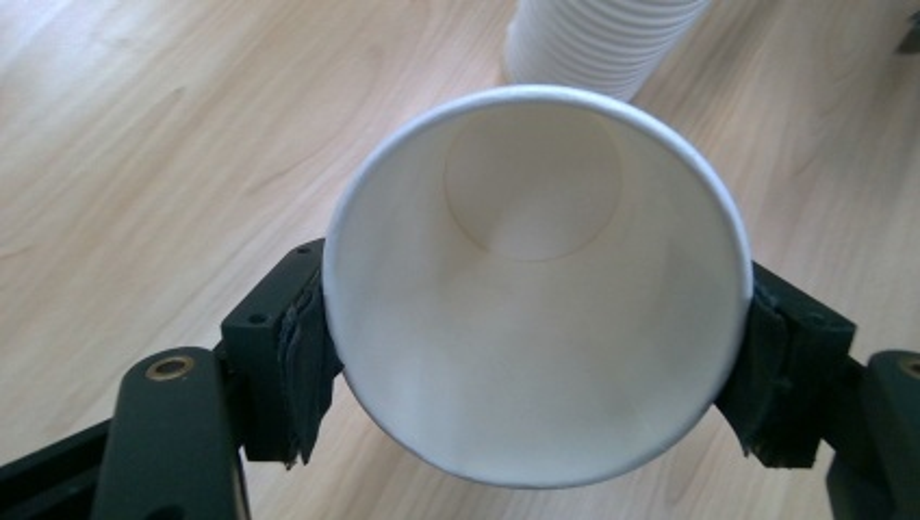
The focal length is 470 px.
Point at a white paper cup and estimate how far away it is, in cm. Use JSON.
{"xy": [539, 258], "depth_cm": 15.3}
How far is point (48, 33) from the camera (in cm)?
21.6
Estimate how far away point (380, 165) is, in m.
0.07
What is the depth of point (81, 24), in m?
0.22
